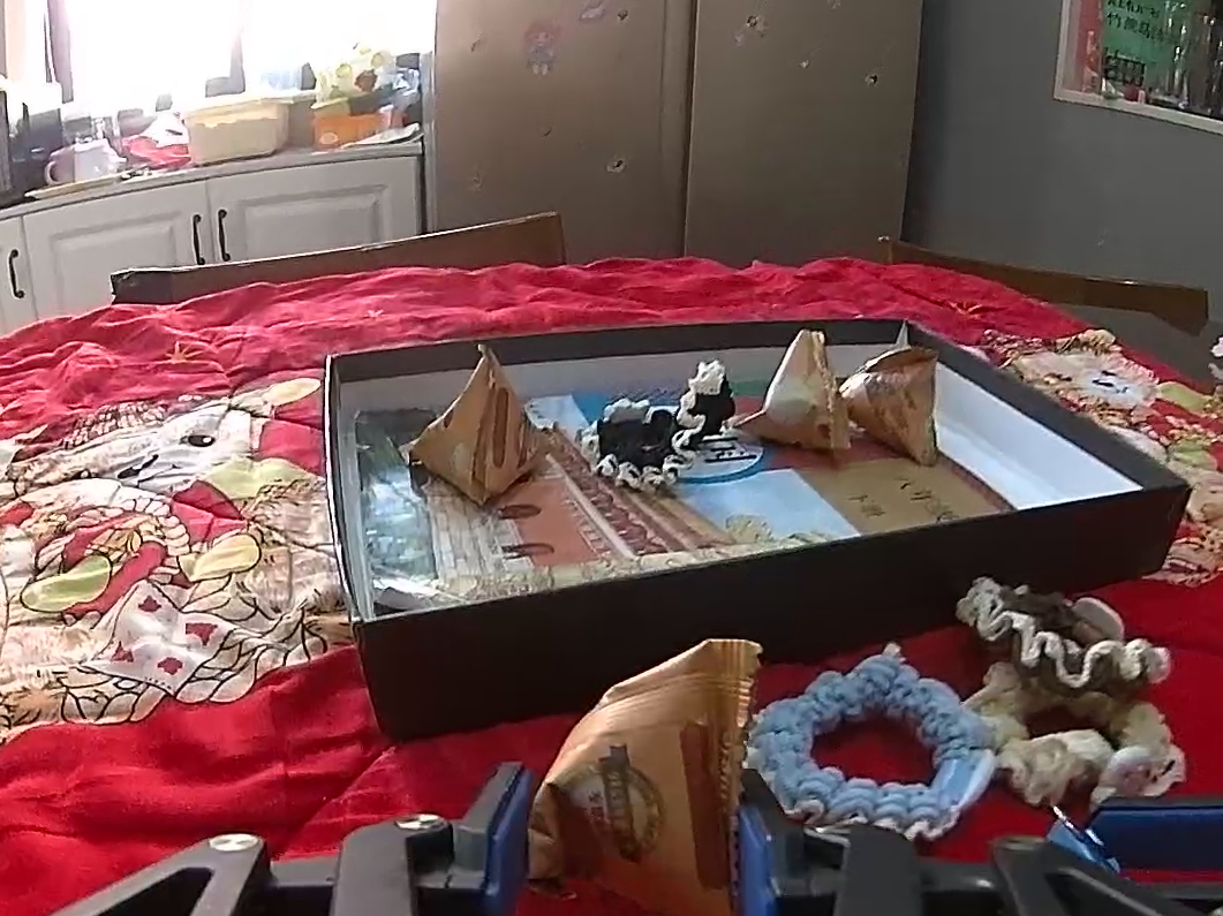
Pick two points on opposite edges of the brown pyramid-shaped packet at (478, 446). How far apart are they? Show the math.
Actual span ≈ 4.2 cm
Edge pixels: (452, 484), (516, 394)
Apparent span = sqrt((516 - 452)^2 + (484 - 394)^2) = 110 px
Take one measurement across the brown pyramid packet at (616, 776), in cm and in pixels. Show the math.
Actual span ≈ 3.3 cm
Edge pixels: (549, 771), (738, 787)
Apparent span = sqrt((738 - 549)^2 + (787 - 771)^2) = 190 px
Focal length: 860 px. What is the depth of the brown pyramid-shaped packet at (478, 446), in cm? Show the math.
Depth = focal length * actual span / apparent span = 860 * 4.2 / 110 = 32.8 cm
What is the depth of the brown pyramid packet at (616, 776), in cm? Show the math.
Depth = focal length * actual span / apparent span = 860 * 3.3 / 190 = 14.9 cm
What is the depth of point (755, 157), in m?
1.43
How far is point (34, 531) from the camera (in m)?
0.31
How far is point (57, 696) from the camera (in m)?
0.23
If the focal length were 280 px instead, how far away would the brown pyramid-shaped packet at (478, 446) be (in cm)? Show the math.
Depth = focal length * actual span / apparent span = 280 * 4.2 / 110 = 10.7 cm
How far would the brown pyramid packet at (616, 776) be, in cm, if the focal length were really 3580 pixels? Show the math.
Depth = focal length * actual span / apparent span = 3580 * 3.3 / 190 = 62.2 cm
